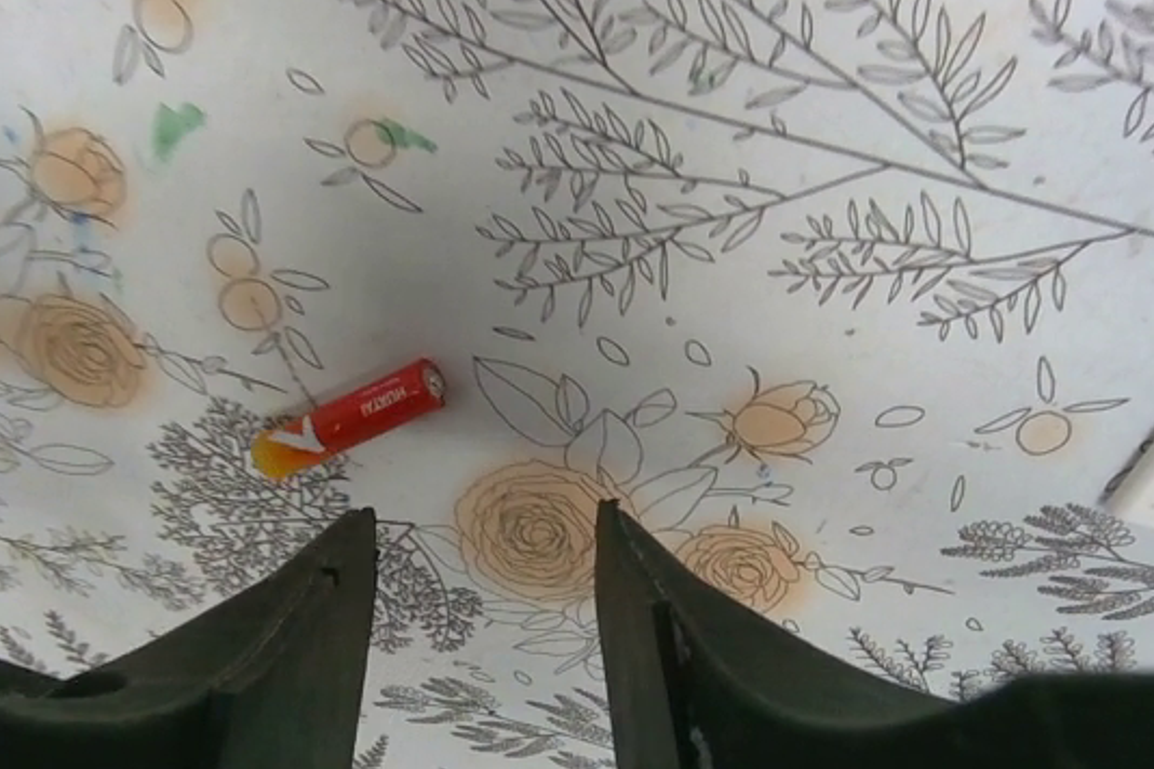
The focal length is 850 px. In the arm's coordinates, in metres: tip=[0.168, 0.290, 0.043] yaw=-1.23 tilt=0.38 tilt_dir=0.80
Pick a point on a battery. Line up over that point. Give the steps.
Battery: at (409, 392)
Spot straight below the gripper: (512, 443)
Offset right in the picture ≈ -0.019 m
Offset up in the picture ≈ 0.014 m
Picture right, in the arm's axes = (cos(yaw), sin(yaw)) = (cos(-1.23), sin(-1.23)) = (0.334, -0.942)
Picture up, in the arm's axes = (-sin(yaw), cos(yaw)) = (0.942, 0.334)
Move = offset right × picture right + offset up × picture up = -0.019 × (0.334, -0.942) + 0.014 × (0.942, 0.334) = (0.007, 0.023) m
Goal = tip + move = (0.168, 0.290) + (0.007, 0.023) = (0.175, 0.313) m
Distance to move = √(0.007² + 0.023²) = 0.024 m
Lined up before the move (within 0.02 m)? 0.024 ≥ 0.02, so no
